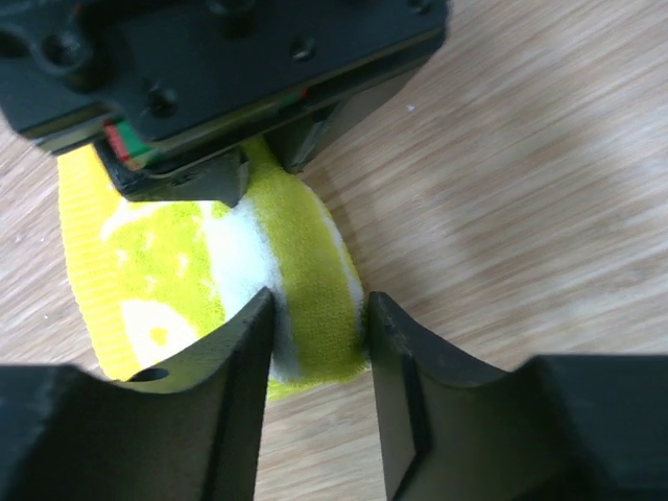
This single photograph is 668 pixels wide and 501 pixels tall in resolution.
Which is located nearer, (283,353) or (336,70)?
(336,70)

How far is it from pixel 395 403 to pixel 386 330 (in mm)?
20

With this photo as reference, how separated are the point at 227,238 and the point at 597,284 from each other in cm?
12.2

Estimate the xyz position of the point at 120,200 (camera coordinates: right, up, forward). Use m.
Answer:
(-0.090, 0.022, 0.171)

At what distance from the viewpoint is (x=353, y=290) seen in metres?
0.141

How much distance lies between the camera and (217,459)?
6.7 cm

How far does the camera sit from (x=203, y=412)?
0.059 m

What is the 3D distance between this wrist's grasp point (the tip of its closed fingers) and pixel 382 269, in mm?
24

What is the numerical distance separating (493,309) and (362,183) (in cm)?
6.5

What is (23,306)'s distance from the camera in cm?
23.0

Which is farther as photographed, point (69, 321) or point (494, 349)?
point (69, 321)

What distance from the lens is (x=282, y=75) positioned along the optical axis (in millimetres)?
56

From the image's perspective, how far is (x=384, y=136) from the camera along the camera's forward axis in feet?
0.496

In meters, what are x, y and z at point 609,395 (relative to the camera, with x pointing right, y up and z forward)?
(0.022, -0.012, 0.033)

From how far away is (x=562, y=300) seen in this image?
131mm

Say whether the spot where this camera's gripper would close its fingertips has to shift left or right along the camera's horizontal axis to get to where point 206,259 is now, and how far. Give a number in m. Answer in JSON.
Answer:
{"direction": "left", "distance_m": 0.048}

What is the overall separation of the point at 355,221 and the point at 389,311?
4.6 centimetres

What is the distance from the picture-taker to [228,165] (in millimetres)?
84

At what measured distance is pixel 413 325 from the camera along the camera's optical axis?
11.1 centimetres

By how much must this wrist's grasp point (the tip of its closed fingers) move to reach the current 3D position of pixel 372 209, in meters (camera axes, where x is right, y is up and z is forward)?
(0.017, 0.035, 0.005)

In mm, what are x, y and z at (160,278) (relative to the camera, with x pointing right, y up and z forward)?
(-72, -10, 168)

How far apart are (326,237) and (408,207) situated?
3.4 centimetres

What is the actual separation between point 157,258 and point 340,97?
125 mm

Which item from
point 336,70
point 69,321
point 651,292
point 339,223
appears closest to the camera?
point 336,70

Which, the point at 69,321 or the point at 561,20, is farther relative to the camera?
the point at 69,321

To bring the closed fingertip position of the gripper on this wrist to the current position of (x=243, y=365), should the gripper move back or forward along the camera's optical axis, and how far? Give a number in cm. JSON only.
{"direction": "back", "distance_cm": 6.1}

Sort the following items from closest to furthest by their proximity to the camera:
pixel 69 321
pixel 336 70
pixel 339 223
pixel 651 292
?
pixel 336 70 < pixel 651 292 < pixel 339 223 < pixel 69 321
